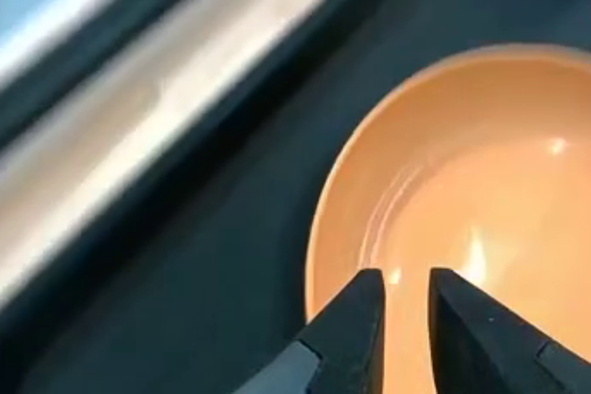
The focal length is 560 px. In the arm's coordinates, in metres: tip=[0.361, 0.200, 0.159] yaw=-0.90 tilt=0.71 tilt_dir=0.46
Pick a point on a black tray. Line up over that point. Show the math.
Black tray: at (159, 312)
Where the gripper would land: (321, 355)
Error right in the picture ≈ -0.075 m
Error up in the picture ≈ 0.018 m
Picture right, in the arm's axes = (cos(yaw), sin(yaw)) = (cos(-0.90), sin(-0.90)) = (0.622, -0.783)
Picture up, in the arm's axes = (-sin(yaw), cos(yaw)) = (0.783, 0.622)
Move = error right × picture right + error up × picture up = -0.075 × (0.622, -0.783) + 0.018 × (0.783, 0.622) = (-0.033, 0.070) m
Target = tip + move = (0.361, 0.200) + (-0.033, 0.070) = (0.328, 0.270) m
Distance to move = √((-0.033)² + 0.070²) = 0.077 m
Lined up before the move (within 0.02 m)? 0.077 ≥ 0.02, so no
